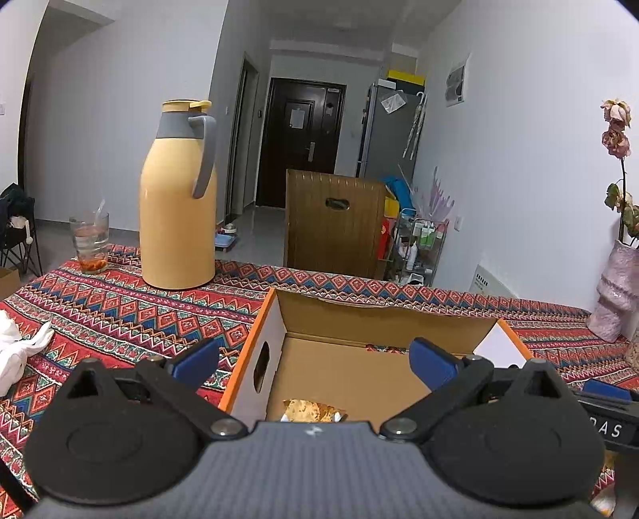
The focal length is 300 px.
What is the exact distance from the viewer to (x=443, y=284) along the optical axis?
186.7 cm

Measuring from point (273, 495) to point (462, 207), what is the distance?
1.971 meters

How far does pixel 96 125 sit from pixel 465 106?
335.2 cm

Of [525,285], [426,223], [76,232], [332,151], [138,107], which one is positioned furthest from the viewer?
[332,151]

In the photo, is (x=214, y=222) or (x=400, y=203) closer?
(x=214, y=222)

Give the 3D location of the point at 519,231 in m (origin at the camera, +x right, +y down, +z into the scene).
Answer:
(0.921, -0.158, 1.111)

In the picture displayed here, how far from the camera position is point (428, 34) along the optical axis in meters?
2.350

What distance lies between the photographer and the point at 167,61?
201.4cm

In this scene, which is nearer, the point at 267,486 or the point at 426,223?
the point at 267,486

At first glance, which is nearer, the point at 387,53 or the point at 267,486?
the point at 267,486

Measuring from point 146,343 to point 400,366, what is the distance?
0.329 m

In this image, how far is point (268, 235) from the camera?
3.366 meters

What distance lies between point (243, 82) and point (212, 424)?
12.826 feet

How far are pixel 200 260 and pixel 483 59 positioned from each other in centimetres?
203.3

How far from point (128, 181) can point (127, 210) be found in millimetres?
305

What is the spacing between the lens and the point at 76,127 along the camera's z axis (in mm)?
2182

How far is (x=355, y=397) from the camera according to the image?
30.8cm

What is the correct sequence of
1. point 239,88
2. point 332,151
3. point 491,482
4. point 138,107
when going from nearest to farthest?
point 491,482 < point 138,107 < point 239,88 < point 332,151

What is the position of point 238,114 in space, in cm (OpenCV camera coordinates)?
(-92.5, -183.7, 318.6)

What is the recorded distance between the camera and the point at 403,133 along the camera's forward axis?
2680 millimetres

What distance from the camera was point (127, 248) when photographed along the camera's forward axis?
0.584m

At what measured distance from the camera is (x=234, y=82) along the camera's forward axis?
2692 millimetres

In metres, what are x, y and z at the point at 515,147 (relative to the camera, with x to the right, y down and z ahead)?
(0.980, -0.584, 1.136)
